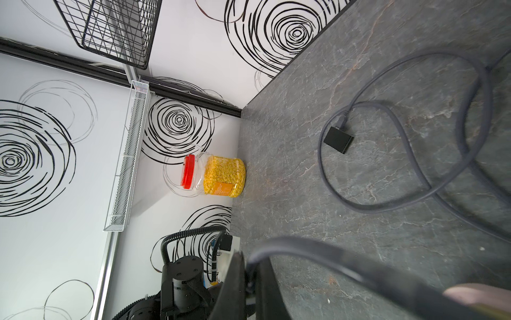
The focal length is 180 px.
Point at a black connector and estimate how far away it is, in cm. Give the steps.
Pixel: (338, 139)
Endpoints: (327, 133), (348, 145)
Size in pixels = sqrt((348 - 327)^2 + (145 - 133)^2) = 24 px
True size ≈ 4.0 cm
Depth = focal length * true size / size in pixels = 180 * 4.0 / 24 = 30.0 cm
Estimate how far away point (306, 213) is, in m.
0.339
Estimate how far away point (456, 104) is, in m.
0.178
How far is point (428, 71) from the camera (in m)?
0.202
